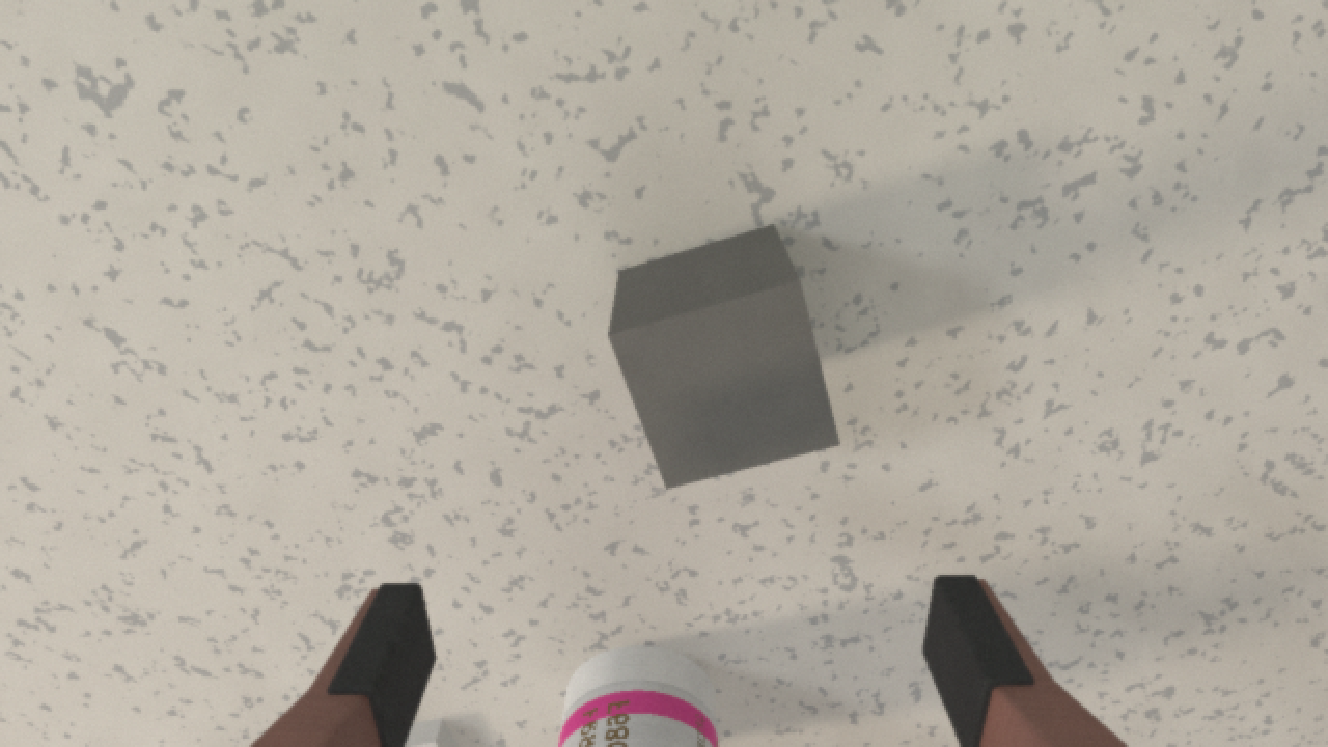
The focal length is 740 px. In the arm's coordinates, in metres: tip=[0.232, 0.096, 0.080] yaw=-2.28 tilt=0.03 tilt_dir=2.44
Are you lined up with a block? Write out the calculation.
Block: at (721, 357)
Where the gripper would land: (673, 411)
Gap right in the image ≈ 0.011 m
Gap up in the image ≈ 0.038 m
Image right, in the arm's axes = (cos(yaw), sin(yaw)) = (cos(-2.28), sin(-2.28)) = (-0.651, -0.759)
Image up, in the arm's axes = (-sin(yaw), cos(yaw)) = (0.759, -0.651)
Move = gap right × image right + gap up × image up = 0.011 × (-0.651, -0.759) + 0.038 × (0.759, -0.651) = (0.022, -0.033) m
New position = tip + move = (0.232, 0.096) + (0.022, -0.033) = (0.254, 0.063) m
Length of the move = √(0.022² + (-0.033)²) = 0.040 m
Lined up (within 0.02 m)? 0.040 ≥ 0.02, so no
